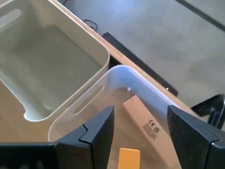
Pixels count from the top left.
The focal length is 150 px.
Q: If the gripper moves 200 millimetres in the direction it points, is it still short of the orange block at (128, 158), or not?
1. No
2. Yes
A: 1. No
